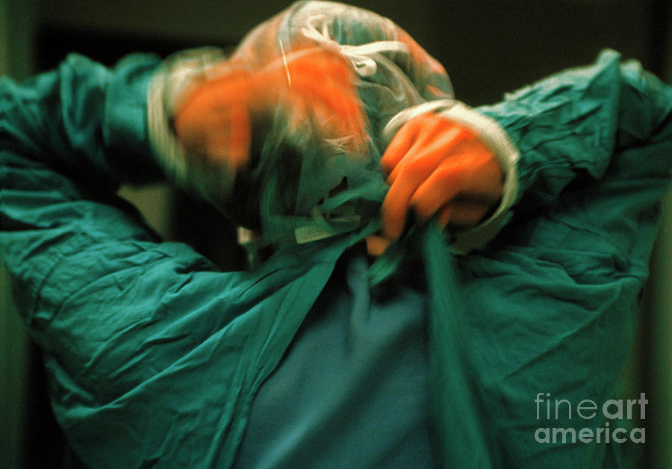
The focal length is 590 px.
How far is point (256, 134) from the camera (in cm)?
47.8
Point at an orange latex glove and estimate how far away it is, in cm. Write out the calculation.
Location: (261, 95)
Edge pixels: (175, 123), (354, 87)
Apparent size = sqrt((354 - 175)^2 + (123 - 87)^2) = 183 px
Physical size ≈ 15.0 cm
Depth = focal length * physical size / apparent size = 590 * 15.0 / 183 = 48.4 cm
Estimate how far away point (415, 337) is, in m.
0.495
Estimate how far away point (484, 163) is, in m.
0.479
